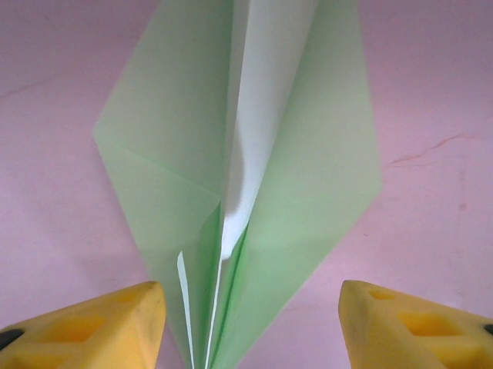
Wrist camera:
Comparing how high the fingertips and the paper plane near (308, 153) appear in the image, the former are lower.
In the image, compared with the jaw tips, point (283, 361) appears lower.
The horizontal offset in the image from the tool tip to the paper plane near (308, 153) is 1 in to the right.
